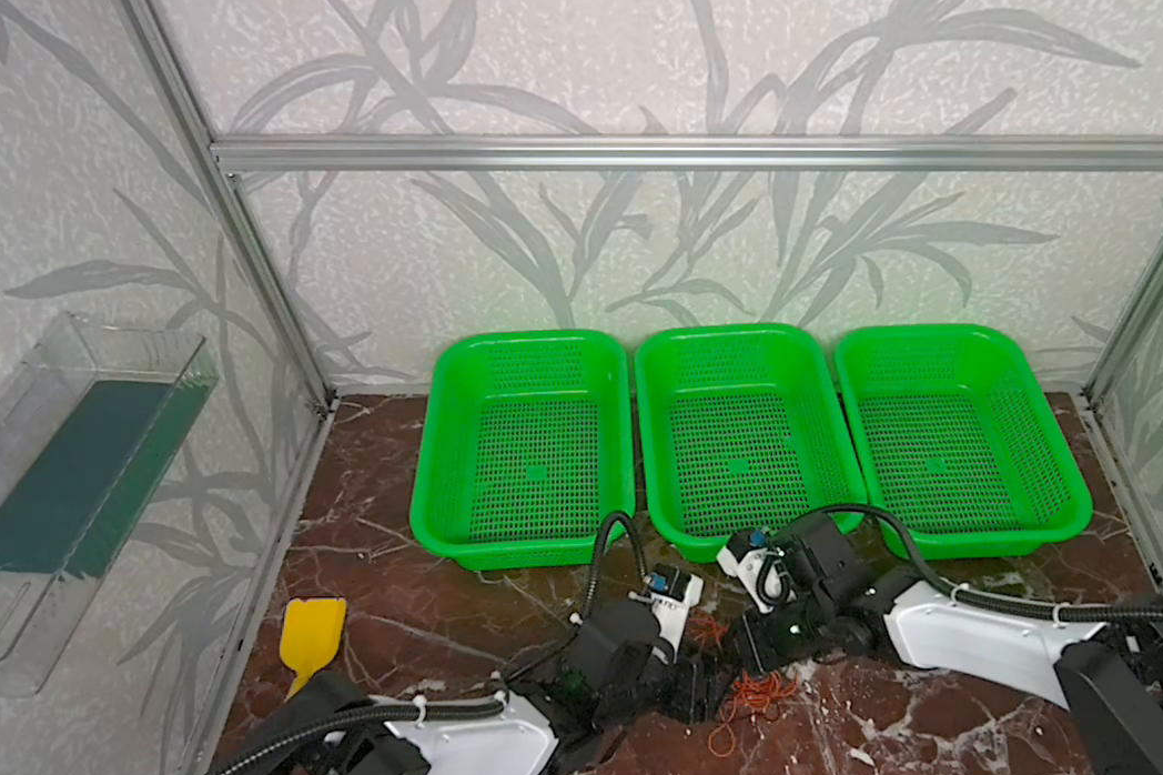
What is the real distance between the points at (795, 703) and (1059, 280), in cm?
69.9
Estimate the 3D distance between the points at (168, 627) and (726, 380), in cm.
78.8
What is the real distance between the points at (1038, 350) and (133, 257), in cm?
118.5
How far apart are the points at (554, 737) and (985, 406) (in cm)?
84.2
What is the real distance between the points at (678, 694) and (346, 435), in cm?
67.8
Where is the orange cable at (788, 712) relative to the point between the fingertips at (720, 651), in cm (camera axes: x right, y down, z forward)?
7.7, 7.0, 0.6
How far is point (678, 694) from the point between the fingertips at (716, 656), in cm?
10.5
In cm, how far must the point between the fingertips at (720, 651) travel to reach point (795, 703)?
10.6
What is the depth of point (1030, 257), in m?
1.12
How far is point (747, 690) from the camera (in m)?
0.90
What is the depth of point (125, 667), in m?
0.85
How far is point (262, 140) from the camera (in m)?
0.96
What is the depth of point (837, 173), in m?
1.02
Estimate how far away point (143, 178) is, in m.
0.88
